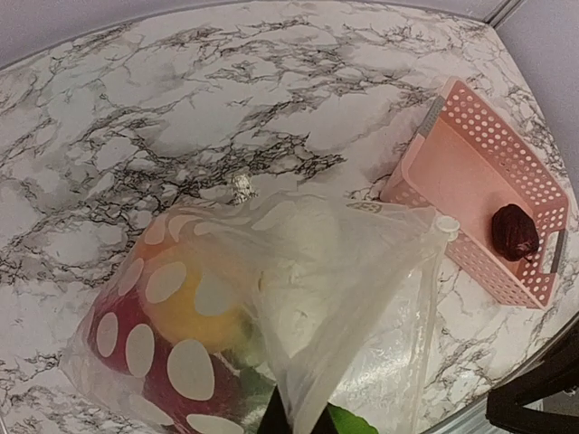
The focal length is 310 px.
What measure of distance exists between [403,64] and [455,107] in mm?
120

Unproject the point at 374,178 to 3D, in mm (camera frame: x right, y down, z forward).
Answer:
(101, -58, 382)

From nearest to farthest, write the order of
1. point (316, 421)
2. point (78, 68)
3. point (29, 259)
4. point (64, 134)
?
1. point (316, 421)
2. point (29, 259)
3. point (64, 134)
4. point (78, 68)

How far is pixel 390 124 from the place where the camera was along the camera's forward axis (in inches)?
16.03

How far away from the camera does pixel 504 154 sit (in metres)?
0.396

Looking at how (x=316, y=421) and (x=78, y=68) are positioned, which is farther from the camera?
(x=78, y=68)

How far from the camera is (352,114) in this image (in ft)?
1.306

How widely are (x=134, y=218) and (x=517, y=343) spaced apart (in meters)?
0.578

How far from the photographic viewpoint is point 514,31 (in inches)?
20.82

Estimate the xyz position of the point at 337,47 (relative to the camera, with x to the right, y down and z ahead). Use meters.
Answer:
(0.067, -0.277, 0.424)

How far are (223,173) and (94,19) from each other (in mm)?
372

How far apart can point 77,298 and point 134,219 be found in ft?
0.389

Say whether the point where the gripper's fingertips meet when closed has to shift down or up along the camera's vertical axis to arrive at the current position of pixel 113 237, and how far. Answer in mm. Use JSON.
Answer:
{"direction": "up", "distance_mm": 37}

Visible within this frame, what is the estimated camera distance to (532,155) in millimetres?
358

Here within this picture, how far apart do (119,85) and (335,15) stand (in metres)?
0.367

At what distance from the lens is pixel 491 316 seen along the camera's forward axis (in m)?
0.375

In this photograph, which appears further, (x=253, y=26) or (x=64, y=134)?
(x=253, y=26)

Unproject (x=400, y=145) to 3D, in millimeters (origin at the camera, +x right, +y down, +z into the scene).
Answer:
(147, -110, 403)

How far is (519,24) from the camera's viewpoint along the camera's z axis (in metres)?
0.508

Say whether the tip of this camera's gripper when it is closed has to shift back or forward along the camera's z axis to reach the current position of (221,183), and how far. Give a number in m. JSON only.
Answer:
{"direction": "forward", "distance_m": 0.251}

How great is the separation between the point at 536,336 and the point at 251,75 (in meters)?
0.617

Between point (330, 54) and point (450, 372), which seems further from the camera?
point (330, 54)

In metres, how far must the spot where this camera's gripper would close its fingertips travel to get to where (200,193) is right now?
0.282

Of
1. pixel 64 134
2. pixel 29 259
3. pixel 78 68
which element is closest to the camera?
pixel 29 259

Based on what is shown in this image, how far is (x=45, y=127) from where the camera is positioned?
31.4 centimetres

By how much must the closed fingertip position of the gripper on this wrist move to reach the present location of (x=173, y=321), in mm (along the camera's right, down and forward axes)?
(-50, -14, 19)

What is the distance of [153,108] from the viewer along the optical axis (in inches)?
13.69
